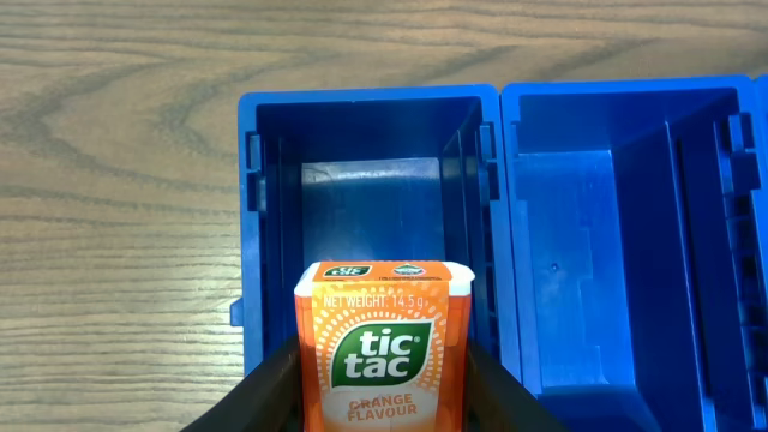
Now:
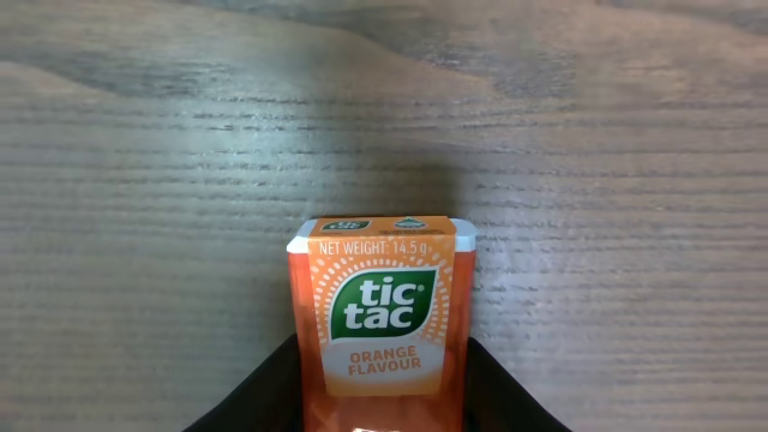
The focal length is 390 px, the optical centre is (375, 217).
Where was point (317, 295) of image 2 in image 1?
moved
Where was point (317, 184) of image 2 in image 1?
out of view
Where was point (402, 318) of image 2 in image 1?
moved
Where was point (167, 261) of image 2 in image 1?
out of view
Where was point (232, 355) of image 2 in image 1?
out of view
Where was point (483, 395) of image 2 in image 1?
on the gripper
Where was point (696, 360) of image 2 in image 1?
out of view
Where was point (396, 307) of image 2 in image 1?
moved
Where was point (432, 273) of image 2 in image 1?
moved
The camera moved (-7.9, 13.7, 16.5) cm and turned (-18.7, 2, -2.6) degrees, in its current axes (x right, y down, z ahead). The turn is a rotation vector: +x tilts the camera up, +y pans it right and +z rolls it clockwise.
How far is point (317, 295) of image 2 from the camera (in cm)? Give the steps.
Same point in image 1: it moved, so can't triangulate
Depth ≈ 7.6 cm
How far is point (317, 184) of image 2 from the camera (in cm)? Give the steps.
Same point in image 1: out of view, so can't triangulate
Depth ≈ 9.0 cm
